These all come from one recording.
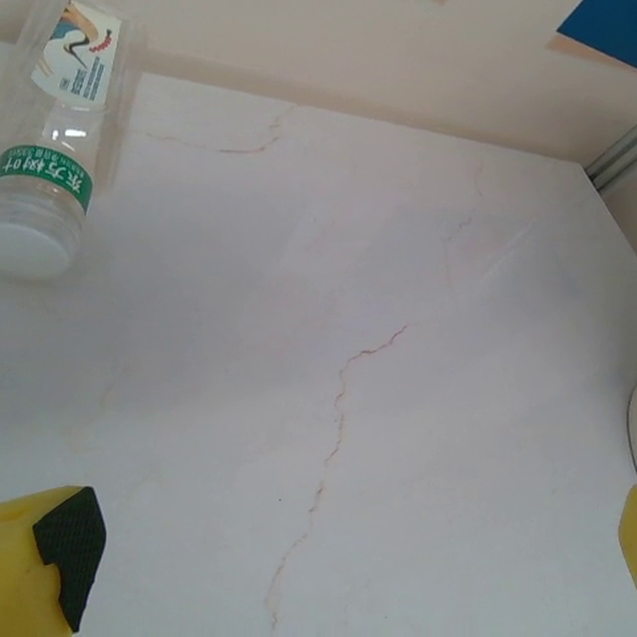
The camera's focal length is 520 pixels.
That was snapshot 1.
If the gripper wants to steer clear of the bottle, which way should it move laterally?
right
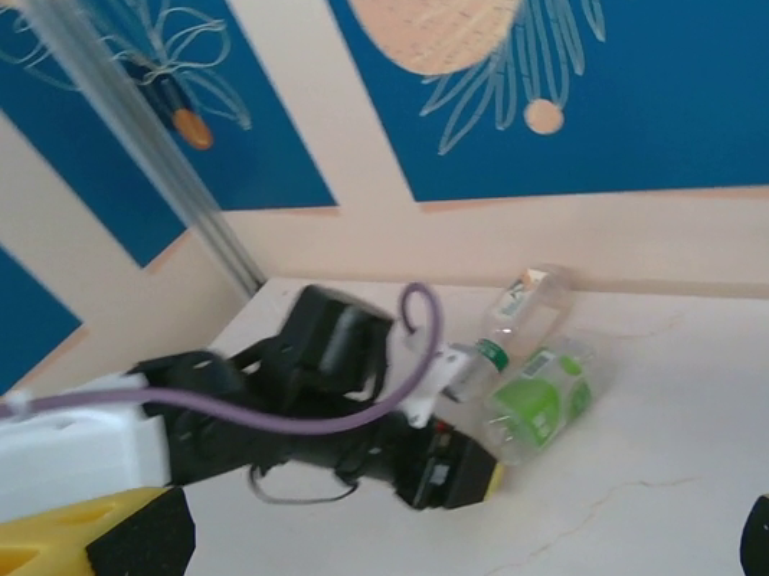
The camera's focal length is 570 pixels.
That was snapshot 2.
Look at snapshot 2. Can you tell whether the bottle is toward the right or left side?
right
